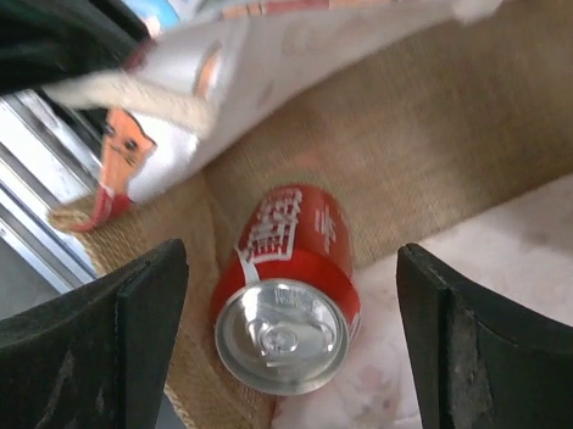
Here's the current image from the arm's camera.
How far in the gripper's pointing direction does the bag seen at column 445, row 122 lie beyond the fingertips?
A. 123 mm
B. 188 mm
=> A. 123 mm
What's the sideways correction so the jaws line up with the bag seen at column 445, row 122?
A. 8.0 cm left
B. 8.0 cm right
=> B. 8.0 cm right
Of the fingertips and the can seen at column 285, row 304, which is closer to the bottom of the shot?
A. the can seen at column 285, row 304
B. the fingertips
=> A. the can seen at column 285, row 304
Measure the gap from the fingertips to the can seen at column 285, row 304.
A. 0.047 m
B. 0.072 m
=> A. 0.047 m
